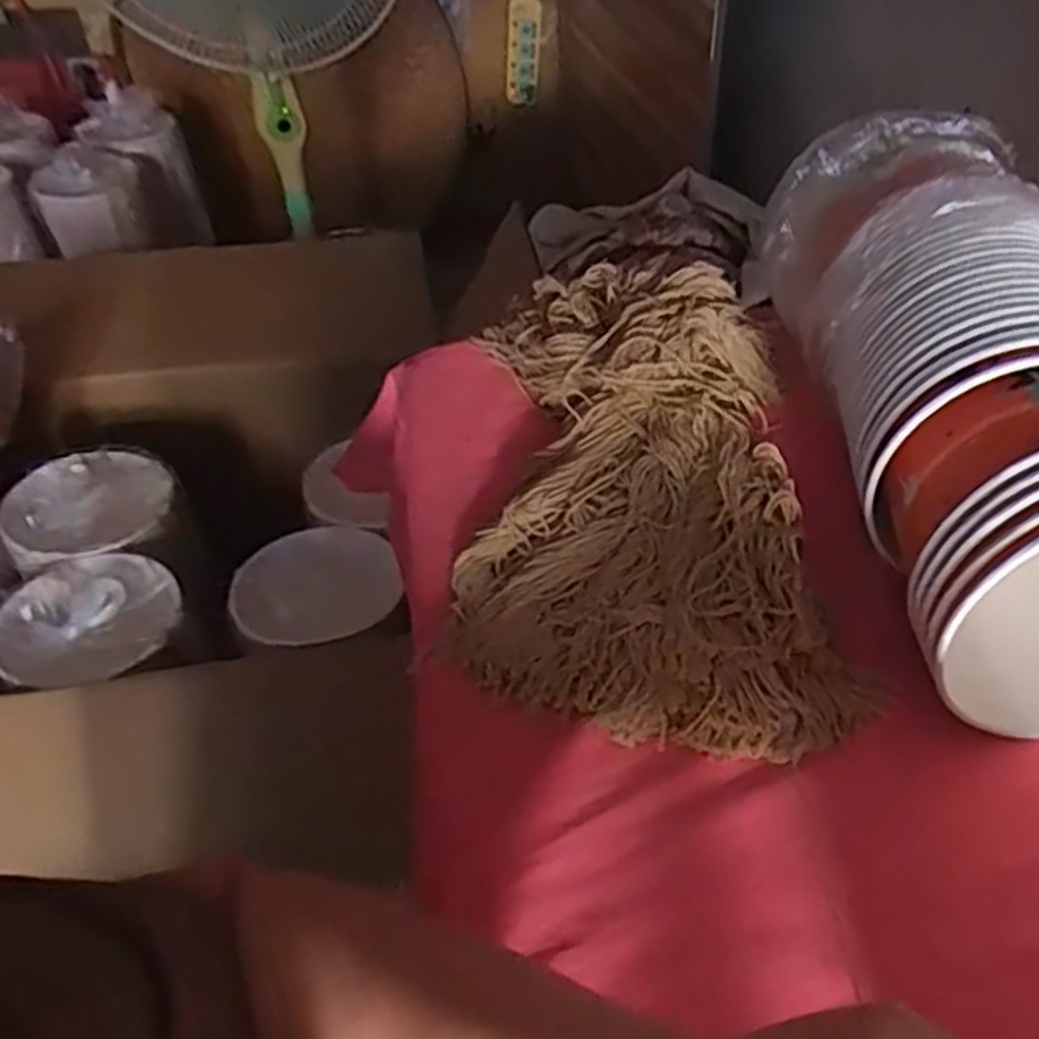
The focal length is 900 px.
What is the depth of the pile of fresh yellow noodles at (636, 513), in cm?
55.7
